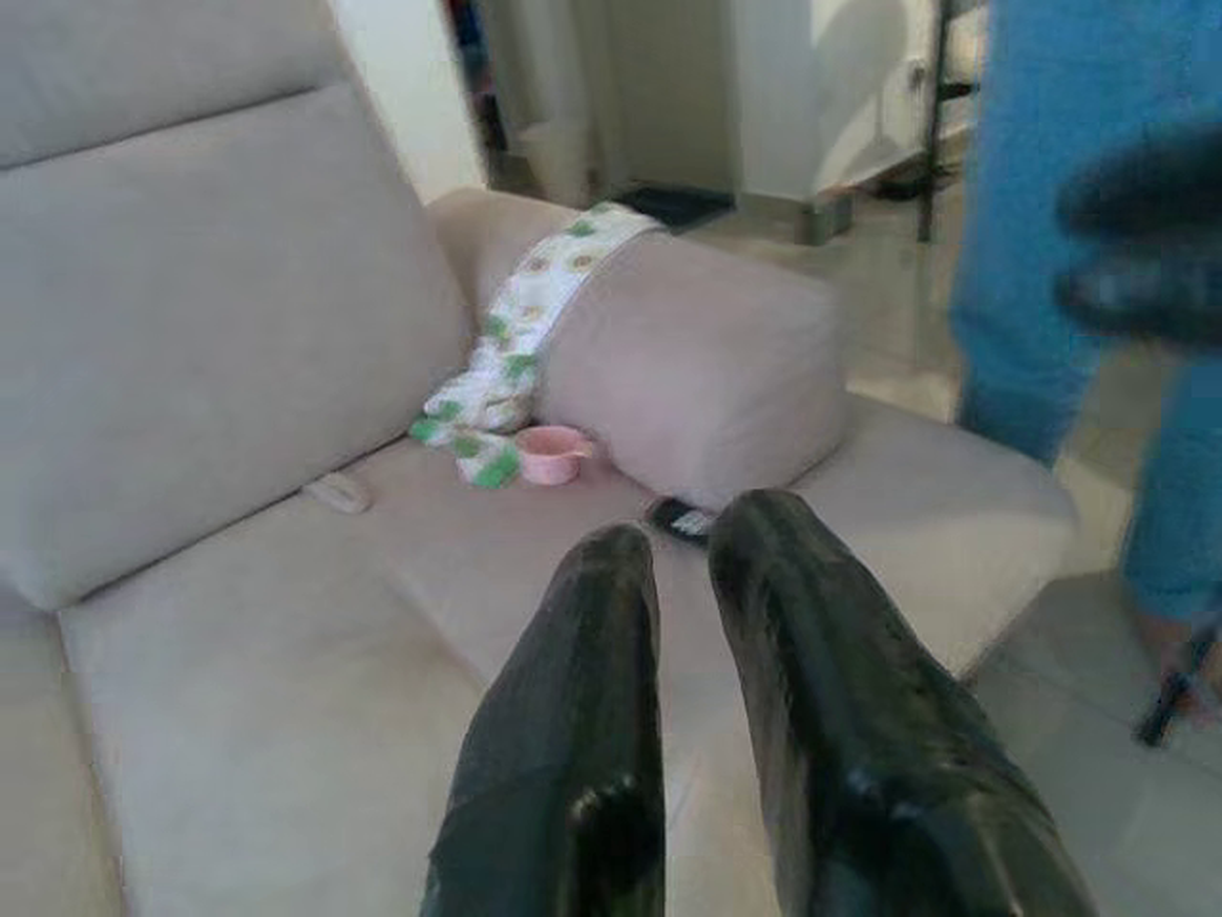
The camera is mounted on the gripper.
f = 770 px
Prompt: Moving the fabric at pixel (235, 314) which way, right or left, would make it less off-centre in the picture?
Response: right

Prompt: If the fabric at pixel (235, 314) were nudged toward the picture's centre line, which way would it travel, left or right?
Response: right

